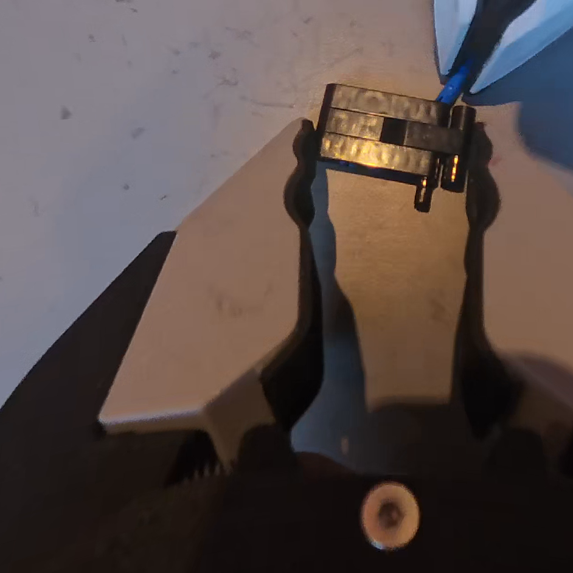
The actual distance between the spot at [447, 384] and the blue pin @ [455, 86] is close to 0.088 metres.
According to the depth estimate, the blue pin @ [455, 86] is 0.135 metres from the camera.
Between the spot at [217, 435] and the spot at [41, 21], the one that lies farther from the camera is the spot at [41, 21].
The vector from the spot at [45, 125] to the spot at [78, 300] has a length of 0.056 metres.
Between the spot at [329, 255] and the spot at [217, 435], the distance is 0.084 metres.
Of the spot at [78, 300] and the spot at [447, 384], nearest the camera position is the spot at [447, 384].
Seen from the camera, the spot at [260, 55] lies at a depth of 0.153 metres.
